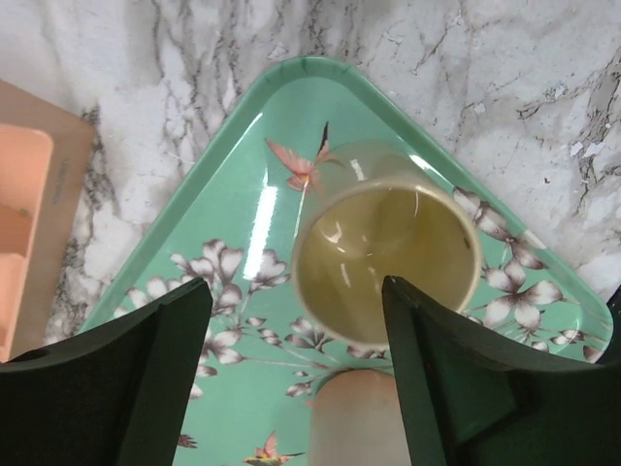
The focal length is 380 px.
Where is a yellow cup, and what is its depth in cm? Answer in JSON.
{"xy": [384, 251], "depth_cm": 23.5}
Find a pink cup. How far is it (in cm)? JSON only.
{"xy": [358, 418], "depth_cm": 25.3}
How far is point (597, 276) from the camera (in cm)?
26.9
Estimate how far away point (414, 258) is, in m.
0.214
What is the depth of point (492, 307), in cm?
27.7
